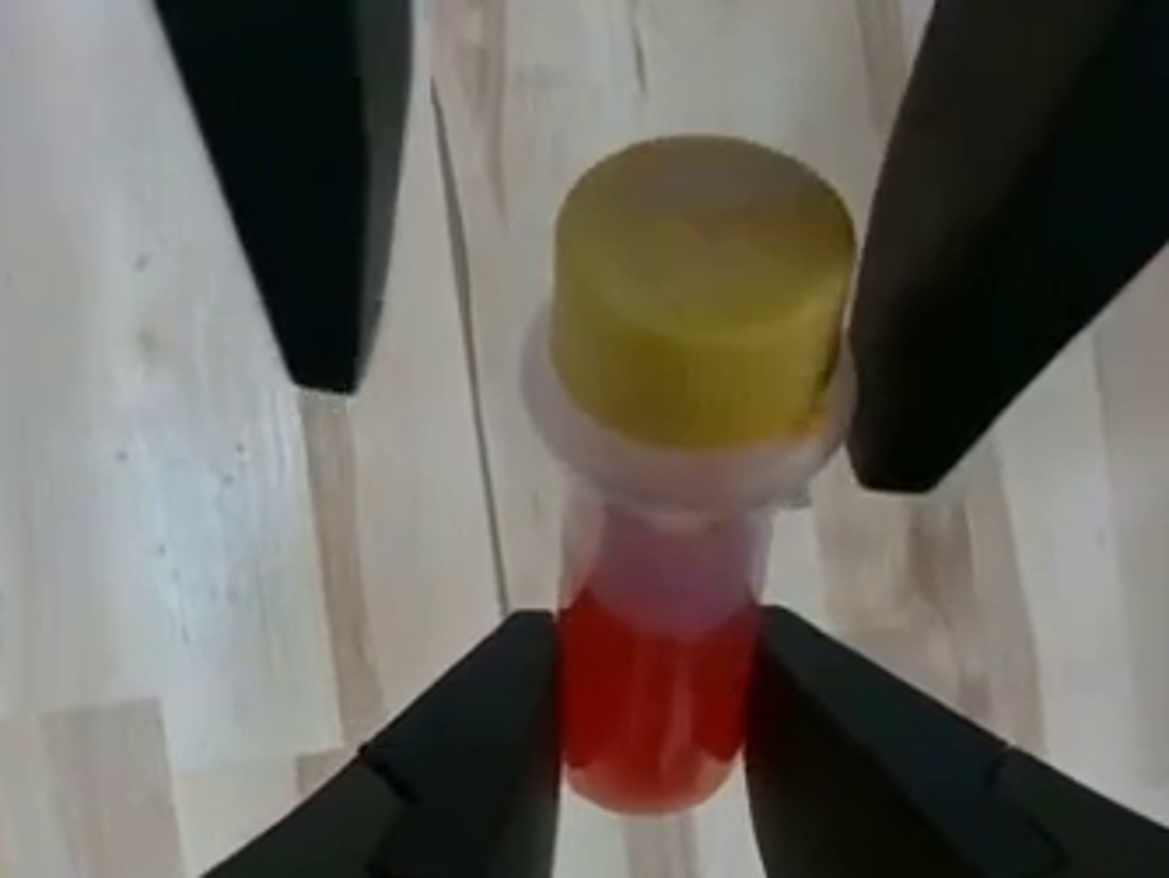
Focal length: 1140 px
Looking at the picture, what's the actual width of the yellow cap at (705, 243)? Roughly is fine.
15 millimeters.

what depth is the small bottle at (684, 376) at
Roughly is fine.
58 millimeters.

